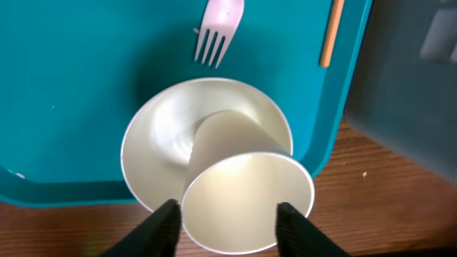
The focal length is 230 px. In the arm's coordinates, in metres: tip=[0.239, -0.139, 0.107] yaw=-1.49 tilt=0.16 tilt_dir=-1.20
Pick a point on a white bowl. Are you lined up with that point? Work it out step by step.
White bowl: at (157, 135)
Spot straight below the gripper: (208, 116)
Error right in the image ≈ -0.040 m
Error up in the image ≈ -0.006 m
Image right, in the arm's axes = (cos(yaw), sin(yaw)) = (cos(-1.49), sin(-1.49)) = (0.081, -0.997)
Image up, in the arm's axes = (-sin(yaw), cos(yaw)) = (0.997, 0.081)
Move = error right · image right + error up · image up = -0.040 · (0.081, -0.997) + (-0.006) · (0.997, 0.081) = (-0.009, 0.039) m
Target = tip + move = (0.239, -0.139) + (-0.009, 0.039) = (0.230, -0.100) m
Distance to move = √((-0.009)² + 0.039²) = 0.040 m
Lined up (within 0.02 m)? 0.040 ≥ 0.02, so no
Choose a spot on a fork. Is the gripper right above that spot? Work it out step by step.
Fork: at (220, 21)
Spot straight below the gripper: (208, 116)
Error right in the image ≈ 0.010 m
Error up in the image ≈ 0.073 m
Image right, in the arm's axes = (cos(yaw), sin(yaw)) = (cos(-1.49), sin(-1.49)) = (0.081, -0.997)
Image up, in the arm's axes = (-sin(yaw), cos(yaw)) = (0.997, 0.081)
Move = error right · image right + error up · image up = 0.010 · (0.081, -0.997) + 0.073 · (0.997, 0.081) = (0.074, -0.004) m
Target = tip + move = (0.239, -0.139) + (0.074, -0.004) = (0.313, -0.143) m
Distance to move = √(0.074² + (-0.004)²) = 0.074 m
Lined up (within 0.02 m)? 0.074 ≥ 0.02, so no
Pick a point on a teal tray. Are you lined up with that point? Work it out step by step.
Teal tray: at (71, 93)
Spot straight below the gripper: (208, 116)
Error right in the image ≈ -0.102 m
Error up in the image ≈ 0.023 m
Image right, in the arm's axes = (cos(yaw), sin(yaw)) = (cos(-1.49), sin(-1.49)) = (0.081, -0.997)
Image up, in the arm's axes = (-sin(yaw), cos(yaw)) = (0.997, 0.081)
Move = error right · image right + error up · image up = -0.102 · (0.081, -0.997) + 0.023 · (0.997, 0.081) = (0.015, 0.104) m
Target = tip + move = (0.239, -0.139) + (0.015, 0.104) = (0.254, -0.035) m
Distance to move = √(0.015² + 0.104²) = 0.105 m
Lined up (within 0.02 m)? 0.105 ≥ 0.02, so no
